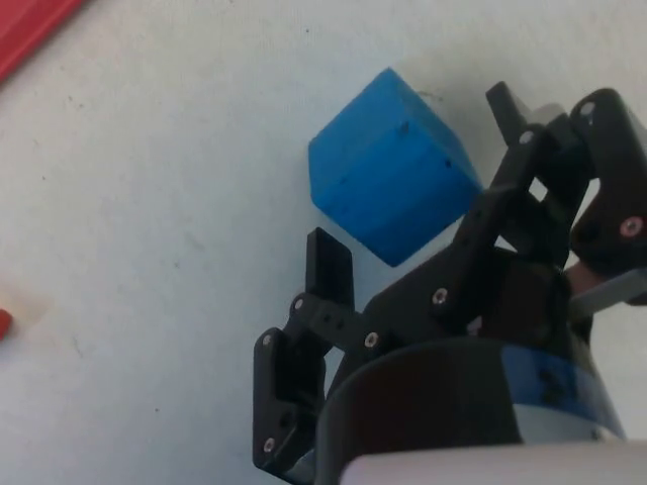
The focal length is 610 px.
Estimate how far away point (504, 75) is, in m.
0.261
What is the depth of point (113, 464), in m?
0.405
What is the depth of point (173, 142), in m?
0.270
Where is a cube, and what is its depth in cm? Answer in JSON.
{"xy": [389, 177], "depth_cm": 23.1}
